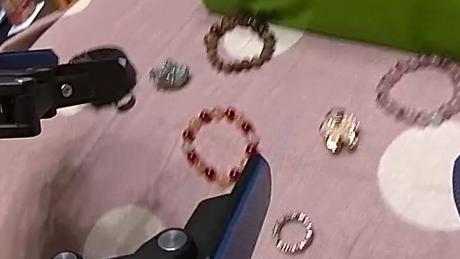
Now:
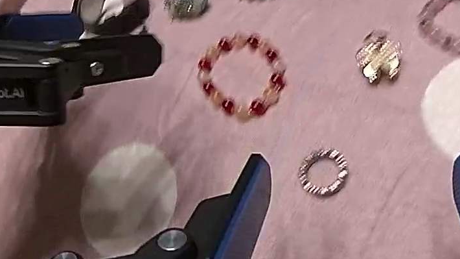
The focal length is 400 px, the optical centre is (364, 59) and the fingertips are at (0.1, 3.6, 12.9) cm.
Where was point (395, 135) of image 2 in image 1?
[354, 199]
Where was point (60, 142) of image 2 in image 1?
[59, 203]
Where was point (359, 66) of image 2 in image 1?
[322, 138]
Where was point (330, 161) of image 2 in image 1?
[299, 223]
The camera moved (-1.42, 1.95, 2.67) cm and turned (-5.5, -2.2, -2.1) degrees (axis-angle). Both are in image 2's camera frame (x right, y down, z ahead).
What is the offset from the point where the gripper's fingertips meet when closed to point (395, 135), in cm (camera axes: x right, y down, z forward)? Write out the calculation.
Match in image 1: (354, 199)
Lens distortion: small
Without the rotation = (354, 199) rotated by (5.5, 2.2, 2.1) degrees = (365, 157)
Disparity in x = 365 − 395 = -30 px
Pixels from centre = 365 − 364 = 1 px
Depth = (focal length × move right − pixels from centre × move ahead) / disparity = (400 × (-1.42) − 1 × 2.67) / (-30) = (-568 − 2.67) / (-30) = -570.67 / (-30) = 19.0 cm
Right of the camera = (x − centre x) × depth / focal length = (395 − 364) × 19.0 / 400 = 1.5 cm
Down from the camera = (y − centre y) × depth / focal length = (135 − 59) × 19.0 / 400 = 3.6 cm
Offset = (right, down, depth) − fingertips = (1.5, 3.6, 19.0) − (0.1, 3.6, 12.9) = (1.4, 0.0, 6.1) cm
Between the fingers? no
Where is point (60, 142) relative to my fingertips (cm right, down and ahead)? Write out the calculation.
Match in image 1: (59, 203)
Lens distortion: too large to triangulate
Estimated depth ≈ 21.0 cm
Right of the camera ≈ -20.7 cm
Down from the camera ≈ 5.7 cm
Offset = (right, down, depth) − fingertips = (-20.7, 5.7, 21.0) − (0.1, 3.6, 12.9) = (-20.8, 2.1, 8.1) cm
Between the fingers? no
